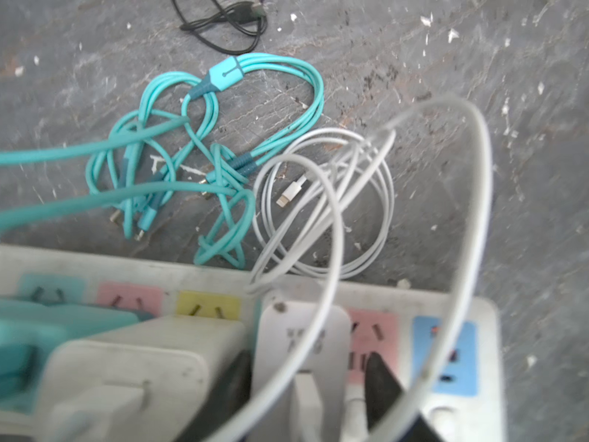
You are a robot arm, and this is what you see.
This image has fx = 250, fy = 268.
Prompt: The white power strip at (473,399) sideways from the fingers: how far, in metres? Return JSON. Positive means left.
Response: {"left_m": -0.078}

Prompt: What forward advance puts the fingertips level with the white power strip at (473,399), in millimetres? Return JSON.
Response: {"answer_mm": 6}

